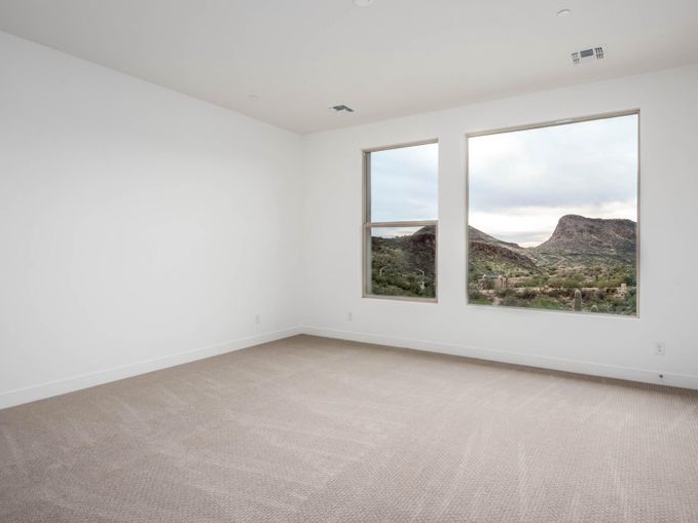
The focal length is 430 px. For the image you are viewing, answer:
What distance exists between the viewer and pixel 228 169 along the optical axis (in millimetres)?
5262

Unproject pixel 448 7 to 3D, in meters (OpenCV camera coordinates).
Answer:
(0.68, -1.72, 2.85)

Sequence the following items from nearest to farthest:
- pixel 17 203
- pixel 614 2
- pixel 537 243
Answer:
pixel 614 2, pixel 17 203, pixel 537 243

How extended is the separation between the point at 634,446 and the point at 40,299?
451 cm

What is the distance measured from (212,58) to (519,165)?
3.26 m

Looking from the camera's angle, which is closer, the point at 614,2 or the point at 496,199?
the point at 614,2

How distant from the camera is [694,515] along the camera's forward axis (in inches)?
75.2

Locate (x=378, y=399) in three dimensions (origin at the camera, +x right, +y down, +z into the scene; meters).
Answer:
(0.26, 1.14, 3.59)

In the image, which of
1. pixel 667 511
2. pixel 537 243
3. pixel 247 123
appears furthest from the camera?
pixel 247 123

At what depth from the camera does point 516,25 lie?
9.96 ft

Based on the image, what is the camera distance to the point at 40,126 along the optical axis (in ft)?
12.1

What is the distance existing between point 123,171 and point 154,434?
252 centimetres

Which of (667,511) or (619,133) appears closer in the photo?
(667,511)

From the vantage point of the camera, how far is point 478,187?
192 inches

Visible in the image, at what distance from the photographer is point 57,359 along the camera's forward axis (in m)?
3.82

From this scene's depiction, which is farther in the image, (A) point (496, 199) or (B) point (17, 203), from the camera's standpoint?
(A) point (496, 199)

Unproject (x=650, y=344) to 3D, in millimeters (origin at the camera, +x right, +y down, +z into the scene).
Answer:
(2778, 765, 3794)

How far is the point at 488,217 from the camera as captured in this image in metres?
4.85

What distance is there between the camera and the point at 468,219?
4906 mm

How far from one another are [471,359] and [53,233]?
4.17 meters

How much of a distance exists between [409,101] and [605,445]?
376cm

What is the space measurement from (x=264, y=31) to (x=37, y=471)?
10.4ft

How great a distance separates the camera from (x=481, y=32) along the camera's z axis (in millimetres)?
3159
